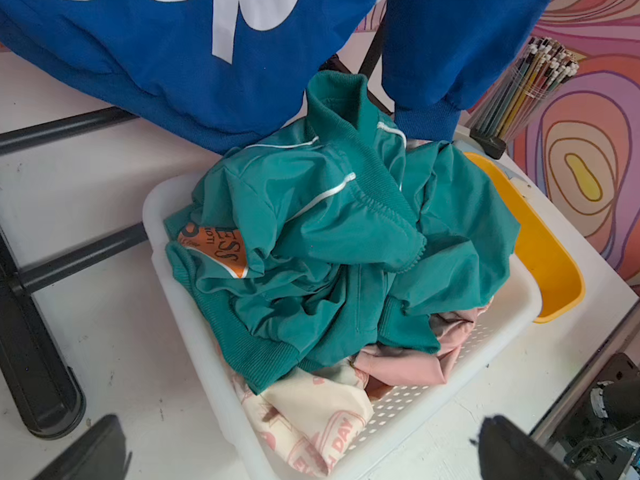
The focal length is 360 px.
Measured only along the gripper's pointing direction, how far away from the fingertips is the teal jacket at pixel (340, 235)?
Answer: Approximately 16.4 cm.
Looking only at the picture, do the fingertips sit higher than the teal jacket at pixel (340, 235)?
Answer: No.
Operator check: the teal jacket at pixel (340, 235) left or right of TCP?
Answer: Confirmed: right.
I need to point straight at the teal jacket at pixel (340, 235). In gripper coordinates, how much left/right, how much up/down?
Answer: Go 3.0 cm right and 2.9 cm down.
